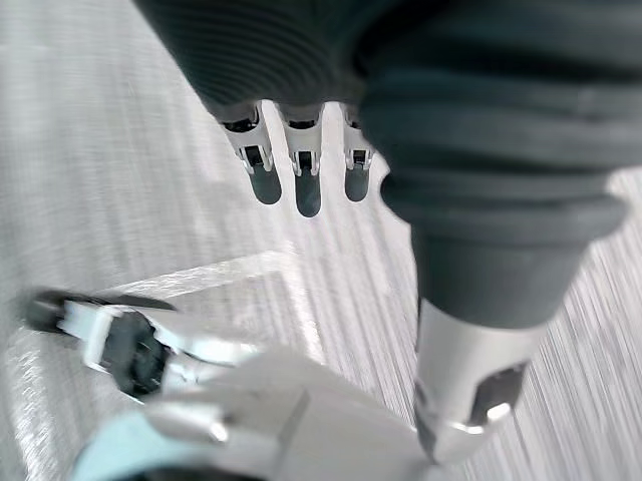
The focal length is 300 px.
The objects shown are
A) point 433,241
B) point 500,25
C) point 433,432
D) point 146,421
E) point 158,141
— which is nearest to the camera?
point 500,25

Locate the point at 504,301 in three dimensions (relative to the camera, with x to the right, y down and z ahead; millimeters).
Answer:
(36, 11, 62)

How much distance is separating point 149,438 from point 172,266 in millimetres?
296

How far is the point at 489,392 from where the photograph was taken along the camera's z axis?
78 mm

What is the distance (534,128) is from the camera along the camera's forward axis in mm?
47

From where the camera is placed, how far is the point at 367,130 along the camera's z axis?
6.4cm

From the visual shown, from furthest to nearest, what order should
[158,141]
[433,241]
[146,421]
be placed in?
[158,141] → [146,421] → [433,241]

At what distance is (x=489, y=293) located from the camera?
0.062m

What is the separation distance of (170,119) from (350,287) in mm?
396

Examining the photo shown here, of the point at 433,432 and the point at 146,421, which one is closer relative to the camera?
the point at 433,432

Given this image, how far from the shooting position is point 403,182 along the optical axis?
6.2cm

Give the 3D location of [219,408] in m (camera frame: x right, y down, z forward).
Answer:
(-0.068, 0.099, 0.187)

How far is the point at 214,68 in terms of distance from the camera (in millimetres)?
74

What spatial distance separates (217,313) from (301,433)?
313mm

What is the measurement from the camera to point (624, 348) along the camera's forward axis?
910mm

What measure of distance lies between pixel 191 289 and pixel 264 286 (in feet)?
0.346

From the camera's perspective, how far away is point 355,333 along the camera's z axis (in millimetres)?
535

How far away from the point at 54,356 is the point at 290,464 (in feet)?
1.247

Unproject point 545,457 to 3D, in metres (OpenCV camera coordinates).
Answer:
(0.498, 0.479, 0.688)

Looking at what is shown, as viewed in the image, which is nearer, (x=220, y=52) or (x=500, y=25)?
(x=500, y=25)

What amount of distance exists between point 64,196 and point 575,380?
3.709 ft

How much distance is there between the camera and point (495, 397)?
0.079 m

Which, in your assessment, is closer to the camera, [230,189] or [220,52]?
[220,52]
